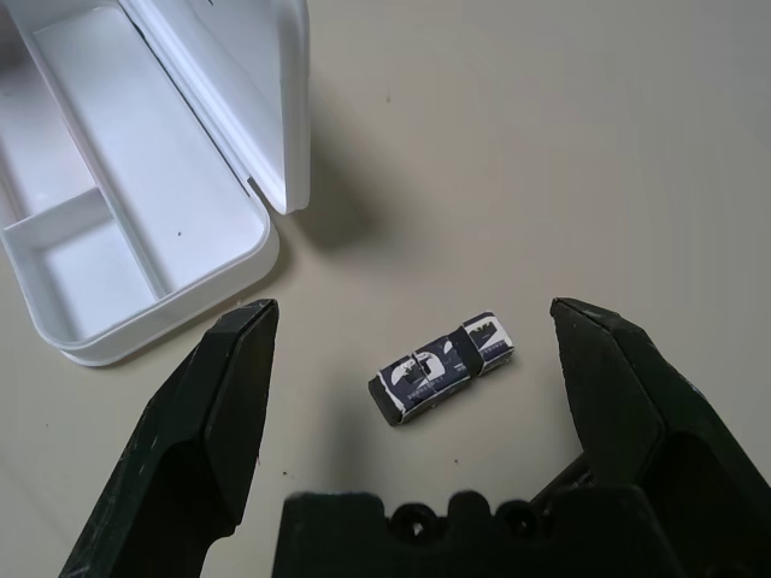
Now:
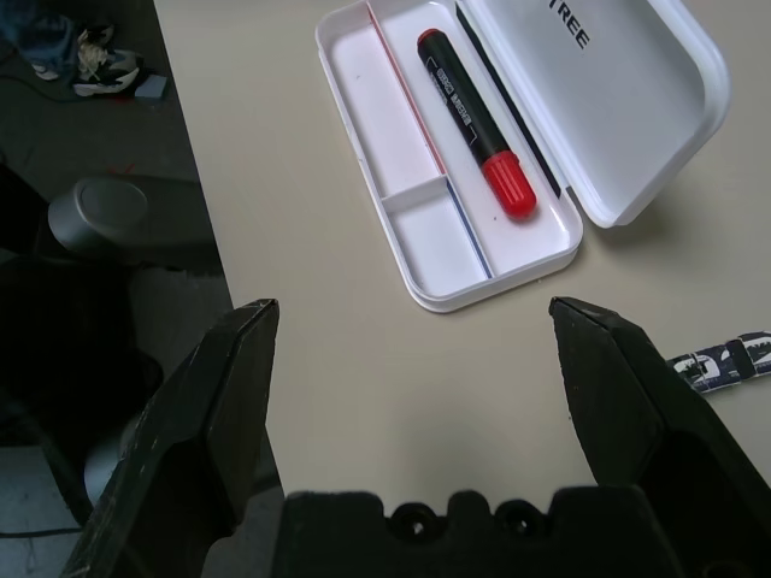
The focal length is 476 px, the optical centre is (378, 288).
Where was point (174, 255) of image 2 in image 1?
out of view
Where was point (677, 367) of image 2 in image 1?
[398, 374]
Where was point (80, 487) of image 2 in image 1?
out of view
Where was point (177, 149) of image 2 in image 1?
out of view
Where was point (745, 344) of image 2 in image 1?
[467, 330]
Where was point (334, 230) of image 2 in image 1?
out of view
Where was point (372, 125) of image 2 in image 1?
[14, 140]
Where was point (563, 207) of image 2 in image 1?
[251, 203]
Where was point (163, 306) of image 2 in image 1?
out of view
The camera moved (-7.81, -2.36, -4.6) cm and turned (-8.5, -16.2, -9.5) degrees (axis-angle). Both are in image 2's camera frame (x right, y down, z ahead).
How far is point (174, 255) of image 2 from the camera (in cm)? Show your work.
Match in image 1: out of view, so can't triangulate
Estimated depth ≈ 47.4 cm
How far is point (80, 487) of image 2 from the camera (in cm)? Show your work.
Match in image 1: out of view, so can't triangulate
Estimated depth ≈ 34.2 cm
